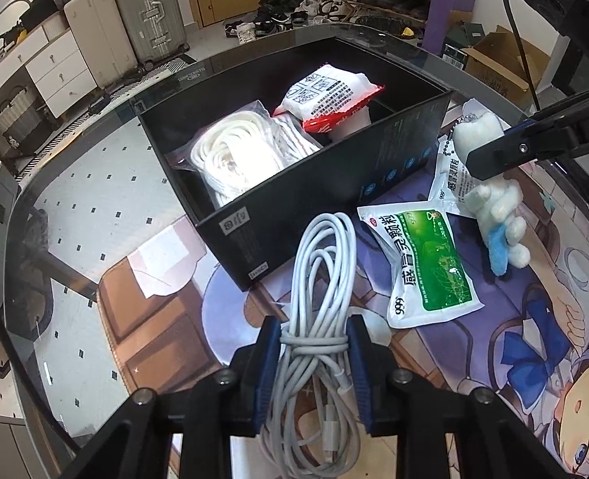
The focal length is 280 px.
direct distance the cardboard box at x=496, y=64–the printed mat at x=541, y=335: 1257 millimeters
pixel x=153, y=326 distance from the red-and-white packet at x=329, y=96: 187 millimeters
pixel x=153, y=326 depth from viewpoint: 157 millimeters
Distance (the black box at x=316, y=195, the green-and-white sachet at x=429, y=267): 82 millimeters
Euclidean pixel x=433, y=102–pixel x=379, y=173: 59 millimeters
